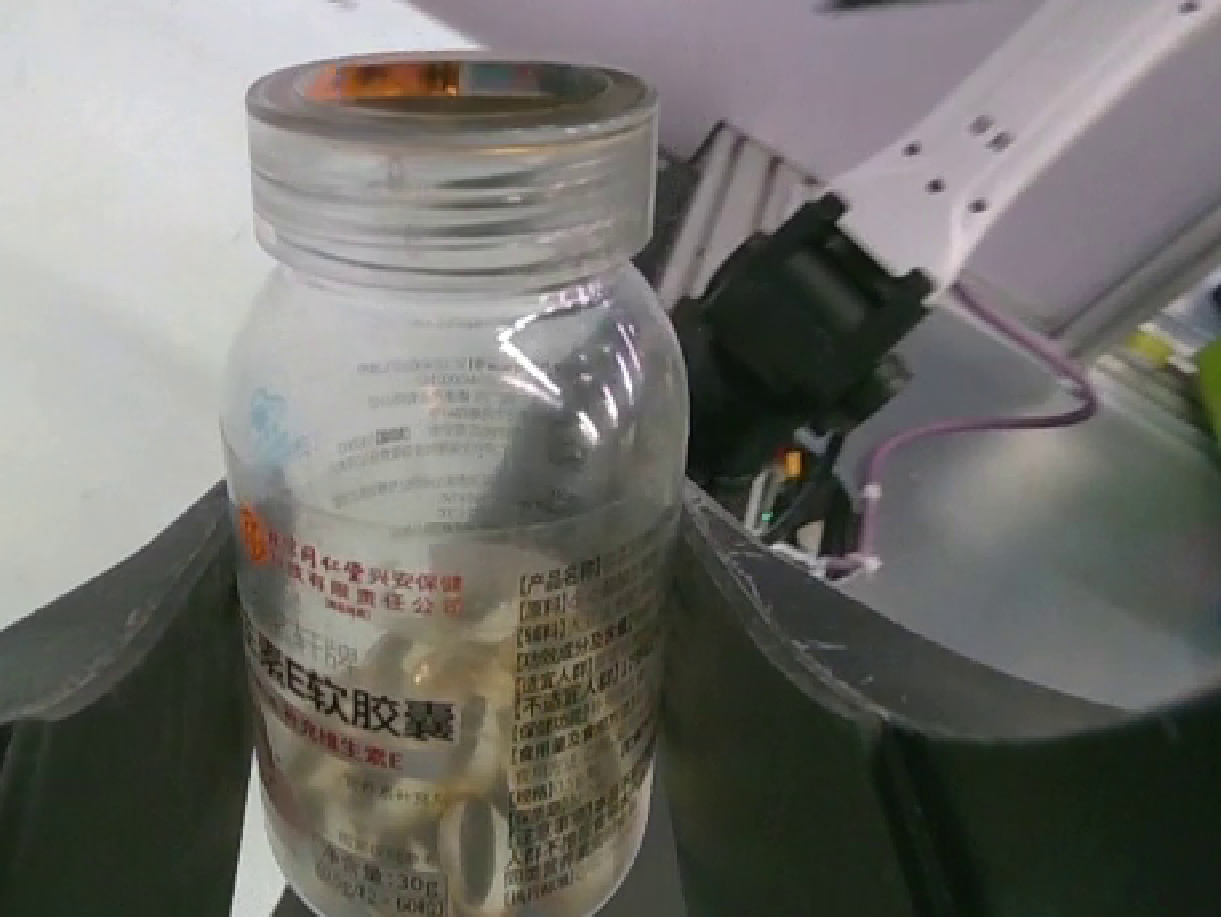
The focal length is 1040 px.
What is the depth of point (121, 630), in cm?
9.2
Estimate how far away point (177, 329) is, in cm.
46.7
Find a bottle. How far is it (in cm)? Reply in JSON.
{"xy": [454, 417], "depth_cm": 10.0}
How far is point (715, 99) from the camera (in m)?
0.76
